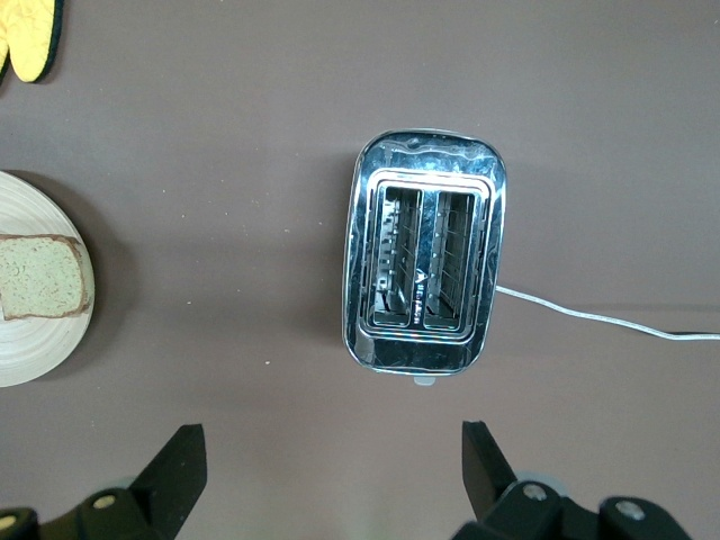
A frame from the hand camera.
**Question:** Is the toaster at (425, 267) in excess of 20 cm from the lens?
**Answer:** Yes.

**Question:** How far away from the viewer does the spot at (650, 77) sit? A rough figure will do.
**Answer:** About 58 cm.

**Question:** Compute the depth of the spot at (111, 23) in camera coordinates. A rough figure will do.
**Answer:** About 56 cm.

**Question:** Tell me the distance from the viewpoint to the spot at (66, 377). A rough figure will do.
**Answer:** About 64 cm.

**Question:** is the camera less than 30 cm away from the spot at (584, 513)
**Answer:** Yes.

